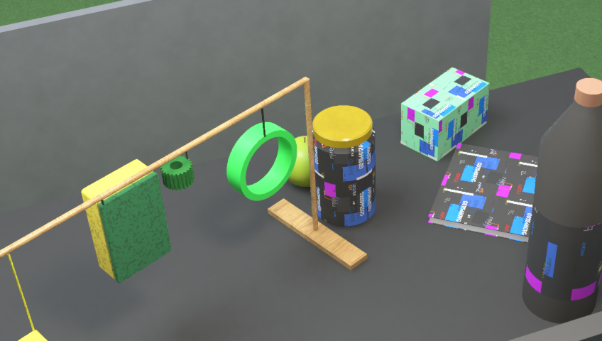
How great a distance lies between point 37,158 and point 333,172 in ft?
2.270

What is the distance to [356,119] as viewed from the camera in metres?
1.274

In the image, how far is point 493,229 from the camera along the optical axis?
1300 millimetres

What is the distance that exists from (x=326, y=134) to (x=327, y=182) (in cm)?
7.1

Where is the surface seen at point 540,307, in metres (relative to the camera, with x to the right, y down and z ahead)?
(0.285, 0.162, 1.182)

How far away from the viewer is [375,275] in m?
1.264

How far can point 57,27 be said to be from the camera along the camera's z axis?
5.293 ft

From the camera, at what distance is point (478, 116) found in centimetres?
147.2

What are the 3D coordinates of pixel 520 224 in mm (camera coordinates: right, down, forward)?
(287, 71, 1304)

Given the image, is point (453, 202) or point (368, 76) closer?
point (453, 202)

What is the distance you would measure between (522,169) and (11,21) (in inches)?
91.39

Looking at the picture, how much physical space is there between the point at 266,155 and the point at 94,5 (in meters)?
2.039

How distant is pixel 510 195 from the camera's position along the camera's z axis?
1.351 meters

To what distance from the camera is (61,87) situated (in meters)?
1.681

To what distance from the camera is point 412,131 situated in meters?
1.440

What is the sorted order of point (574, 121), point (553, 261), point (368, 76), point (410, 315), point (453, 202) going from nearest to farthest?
point (574, 121) → point (553, 261) → point (410, 315) → point (453, 202) → point (368, 76)

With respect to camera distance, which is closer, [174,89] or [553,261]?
[553,261]
